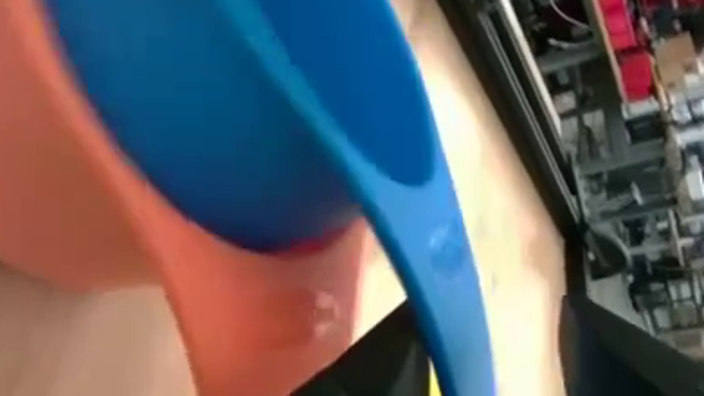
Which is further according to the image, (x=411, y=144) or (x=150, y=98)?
(x=411, y=144)

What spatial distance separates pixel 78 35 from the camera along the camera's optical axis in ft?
0.263

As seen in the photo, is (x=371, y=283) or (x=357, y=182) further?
(x=371, y=283)

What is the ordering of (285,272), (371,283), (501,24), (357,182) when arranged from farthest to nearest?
(501,24)
(371,283)
(285,272)
(357,182)

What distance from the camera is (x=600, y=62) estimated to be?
339.8 centimetres

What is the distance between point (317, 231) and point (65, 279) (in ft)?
0.171

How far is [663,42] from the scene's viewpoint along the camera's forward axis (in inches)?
130.26

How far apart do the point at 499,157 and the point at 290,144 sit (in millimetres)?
345

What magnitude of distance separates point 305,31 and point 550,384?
0.347 m

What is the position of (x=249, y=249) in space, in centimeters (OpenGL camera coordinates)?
(-1.6, -0.8, -9.5)

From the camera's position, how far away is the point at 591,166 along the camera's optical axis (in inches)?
136.36

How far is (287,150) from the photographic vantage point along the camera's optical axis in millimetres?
83

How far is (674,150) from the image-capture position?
10.325ft

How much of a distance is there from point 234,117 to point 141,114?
0.012 m

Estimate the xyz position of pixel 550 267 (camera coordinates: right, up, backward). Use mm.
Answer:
(164, -57, -462)

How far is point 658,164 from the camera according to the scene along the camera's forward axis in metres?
3.288

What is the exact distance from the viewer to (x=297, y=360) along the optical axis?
98 millimetres

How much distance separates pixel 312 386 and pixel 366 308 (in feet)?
0.471

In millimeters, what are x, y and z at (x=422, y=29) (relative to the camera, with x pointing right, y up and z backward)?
(41, 95, -330)

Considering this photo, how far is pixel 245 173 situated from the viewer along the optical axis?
8.6 cm

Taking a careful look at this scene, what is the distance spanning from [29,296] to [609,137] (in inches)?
146.99

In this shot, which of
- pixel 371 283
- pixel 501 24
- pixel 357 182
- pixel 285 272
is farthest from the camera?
pixel 501 24

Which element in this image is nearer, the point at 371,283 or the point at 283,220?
the point at 283,220
